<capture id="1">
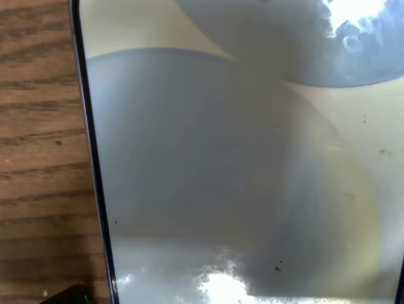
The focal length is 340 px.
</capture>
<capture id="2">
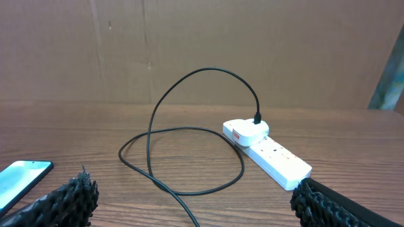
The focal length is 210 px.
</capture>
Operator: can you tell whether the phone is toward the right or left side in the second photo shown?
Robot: left
